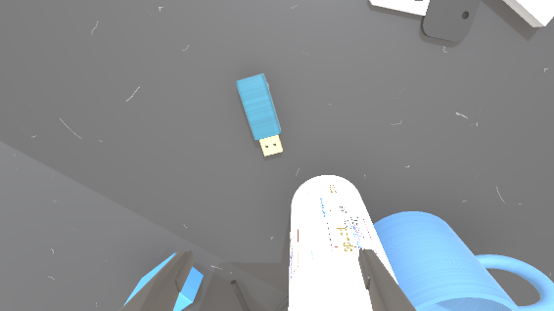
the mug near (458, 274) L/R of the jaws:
Right.
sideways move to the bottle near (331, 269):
22 mm to the right.
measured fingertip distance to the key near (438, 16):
155 mm.
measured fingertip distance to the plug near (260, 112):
93 mm.
